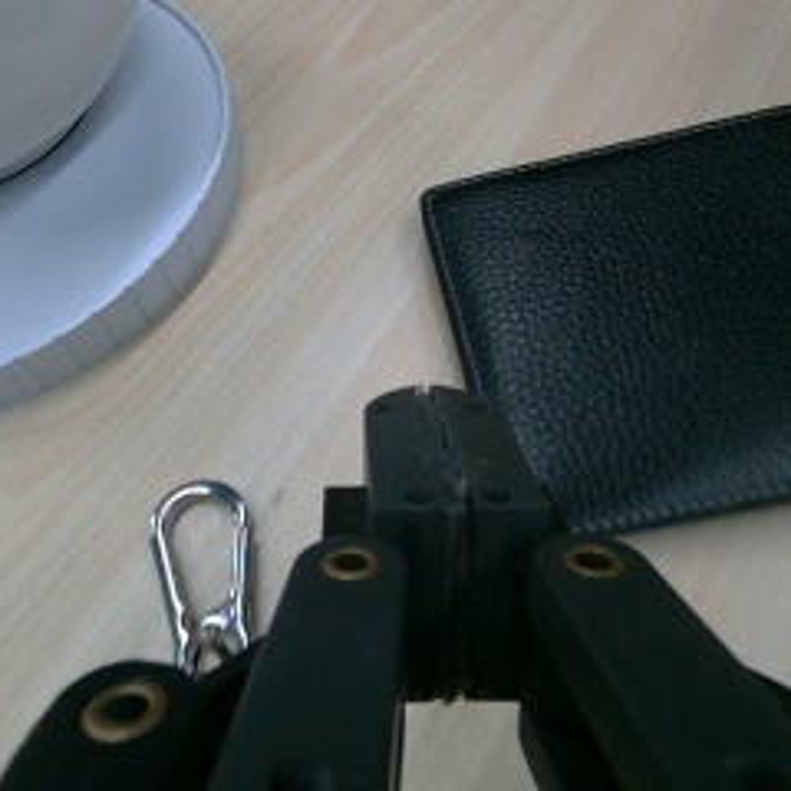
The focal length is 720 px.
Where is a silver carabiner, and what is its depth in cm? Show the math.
Location: (222, 631)
Edges: (162, 584), (253, 565)
Span in pixels = sqrt((253 - 162)^2 + (584 - 565)^2) = 93 px
Real span ≈ 1.9 cm
Depth = focal length * real span / span in pixels = 720 * 1.9 / 93 = 14.7 cm
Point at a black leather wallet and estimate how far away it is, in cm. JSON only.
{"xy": [730, 354], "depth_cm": 15.6}
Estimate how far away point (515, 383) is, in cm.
15.9
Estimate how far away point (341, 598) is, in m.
0.062
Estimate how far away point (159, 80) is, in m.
0.213
